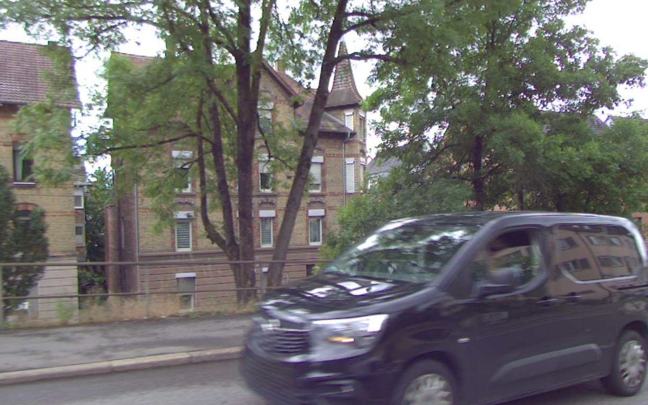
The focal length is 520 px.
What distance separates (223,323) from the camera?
7870 mm

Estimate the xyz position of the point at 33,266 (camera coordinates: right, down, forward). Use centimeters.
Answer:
(-486, 102, 851)

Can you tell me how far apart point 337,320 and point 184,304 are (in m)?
5.01

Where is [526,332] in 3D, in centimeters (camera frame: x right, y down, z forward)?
(171, 106, 447)

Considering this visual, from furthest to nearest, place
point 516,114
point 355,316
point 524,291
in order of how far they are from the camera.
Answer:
point 516,114, point 524,291, point 355,316

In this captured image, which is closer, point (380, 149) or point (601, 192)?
point (601, 192)

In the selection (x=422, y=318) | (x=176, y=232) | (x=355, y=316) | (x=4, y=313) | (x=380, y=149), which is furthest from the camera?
(x=176, y=232)

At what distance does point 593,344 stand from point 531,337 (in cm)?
89

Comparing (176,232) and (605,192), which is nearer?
(605,192)

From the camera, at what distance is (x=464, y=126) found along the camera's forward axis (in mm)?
16778

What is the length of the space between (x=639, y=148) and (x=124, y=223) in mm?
26229

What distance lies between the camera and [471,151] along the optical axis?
1925 cm

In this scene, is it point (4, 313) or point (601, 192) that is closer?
point (4, 313)

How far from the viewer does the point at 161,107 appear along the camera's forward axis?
12.2m

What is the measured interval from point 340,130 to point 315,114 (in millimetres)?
21487

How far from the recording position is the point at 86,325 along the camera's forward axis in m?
7.29

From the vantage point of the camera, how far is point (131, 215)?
94.4ft

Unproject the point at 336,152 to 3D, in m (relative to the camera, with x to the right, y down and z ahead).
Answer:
(0.75, -3.06, 33.58)

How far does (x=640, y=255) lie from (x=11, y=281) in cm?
895

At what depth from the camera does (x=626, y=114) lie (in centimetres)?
2086

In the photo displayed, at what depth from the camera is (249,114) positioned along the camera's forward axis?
13.1 m

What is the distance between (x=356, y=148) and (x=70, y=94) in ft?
82.2

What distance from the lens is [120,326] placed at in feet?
23.9
